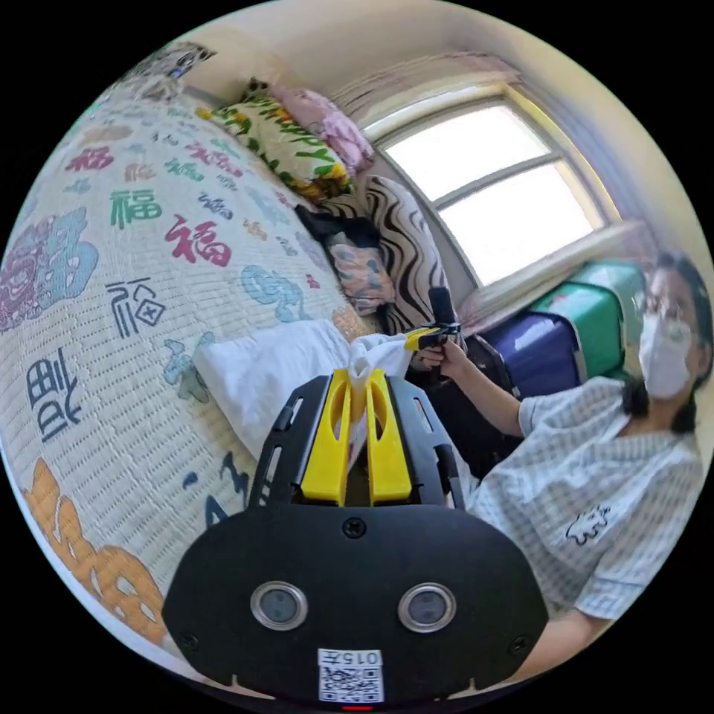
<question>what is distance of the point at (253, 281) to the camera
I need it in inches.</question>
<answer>10.9 in</answer>
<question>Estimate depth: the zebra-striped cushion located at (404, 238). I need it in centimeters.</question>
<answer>66.4 cm</answer>
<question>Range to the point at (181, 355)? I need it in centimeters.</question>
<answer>15.3 cm</answer>
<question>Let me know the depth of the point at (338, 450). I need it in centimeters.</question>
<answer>7.4 cm</answer>
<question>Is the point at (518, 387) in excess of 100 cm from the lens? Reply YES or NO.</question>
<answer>NO</answer>
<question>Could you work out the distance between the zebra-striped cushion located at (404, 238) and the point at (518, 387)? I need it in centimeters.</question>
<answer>66.8 cm</answer>
